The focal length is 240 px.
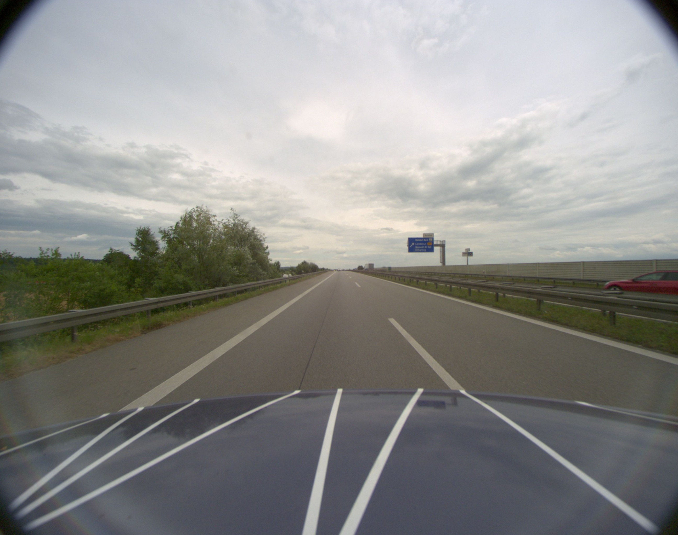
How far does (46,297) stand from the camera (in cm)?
972

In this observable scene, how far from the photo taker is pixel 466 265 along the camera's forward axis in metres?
42.4

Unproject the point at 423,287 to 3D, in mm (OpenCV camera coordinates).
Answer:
(5907, 1253, 16963)

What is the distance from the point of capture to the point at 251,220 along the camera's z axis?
2235cm

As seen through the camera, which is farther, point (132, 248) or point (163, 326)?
point (132, 248)

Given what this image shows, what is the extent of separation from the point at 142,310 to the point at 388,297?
9.95m

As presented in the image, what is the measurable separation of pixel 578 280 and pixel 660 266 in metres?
4.36

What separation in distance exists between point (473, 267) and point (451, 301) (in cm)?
3401

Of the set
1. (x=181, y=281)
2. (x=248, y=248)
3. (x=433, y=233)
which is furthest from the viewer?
(x=433, y=233)

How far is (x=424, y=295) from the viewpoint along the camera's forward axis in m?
13.0

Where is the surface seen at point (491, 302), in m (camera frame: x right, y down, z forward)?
(6.32, 1.36, 9.96)

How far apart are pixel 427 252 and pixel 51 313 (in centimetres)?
5611

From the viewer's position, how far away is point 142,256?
18.1 m

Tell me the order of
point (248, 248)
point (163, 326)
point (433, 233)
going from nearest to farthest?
point (163, 326) → point (248, 248) → point (433, 233)

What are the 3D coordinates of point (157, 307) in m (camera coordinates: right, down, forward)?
(-5.53, 1.13, 7.20)

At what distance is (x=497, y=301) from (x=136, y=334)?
40.8 feet

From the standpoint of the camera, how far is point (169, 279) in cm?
1384

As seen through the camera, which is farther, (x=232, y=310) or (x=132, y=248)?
(x=132, y=248)

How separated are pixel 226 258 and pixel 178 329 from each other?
916cm

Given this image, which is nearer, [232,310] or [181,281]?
[232,310]

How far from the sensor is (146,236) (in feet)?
58.7

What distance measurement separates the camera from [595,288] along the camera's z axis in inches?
736

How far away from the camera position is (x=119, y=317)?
5.97 m
